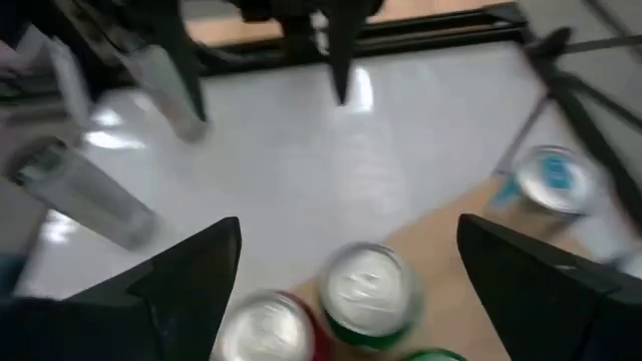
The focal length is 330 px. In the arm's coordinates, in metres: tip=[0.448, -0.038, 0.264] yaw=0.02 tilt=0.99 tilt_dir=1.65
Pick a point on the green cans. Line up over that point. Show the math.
Green cans: pixel (366, 292)
Going straight down, the gripper lands at: (356, 313)
Gap right in the image ≈ 0.006 m
Gap up in the image ≈ 0.012 m
Image right, in the arm's axes = (cos(yaw), sin(yaw)) = (cos(0.02), sin(0.02)) = (1.000, 0.020)
Image up, in the arm's axes = (-sin(yaw), cos(yaw)) = (-0.020, 1.000)
Move = gap right × image right + gap up × image up = 0.006 × (1.000, 0.020) + 0.012 × (-0.020, 1.000) = (0.006, 0.012) m
Goal = tip + move = (0.448, -0.038) + (0.006, 0.012) = (0.454, -0.026) m
Length of the move = √(0.006² + 0.012²) = 0.013 m
Lined up before the move (within 0.02 m)? 0.013 < 0.02, so yes
